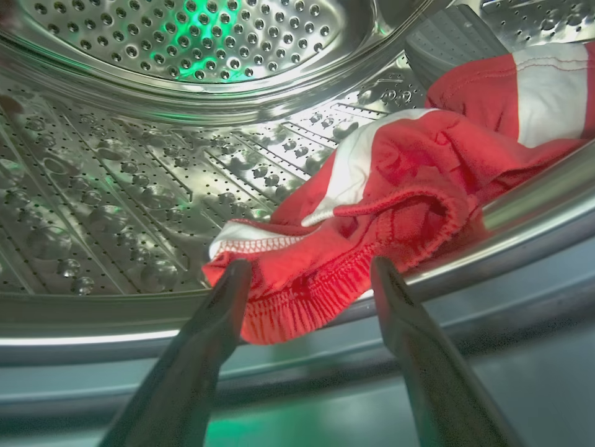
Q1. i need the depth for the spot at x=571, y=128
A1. 0.154 metres

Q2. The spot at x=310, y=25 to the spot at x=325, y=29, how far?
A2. 0.014 metres

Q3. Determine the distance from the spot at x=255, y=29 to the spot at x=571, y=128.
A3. 0.270 metres

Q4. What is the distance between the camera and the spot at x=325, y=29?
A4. 0.291 metres

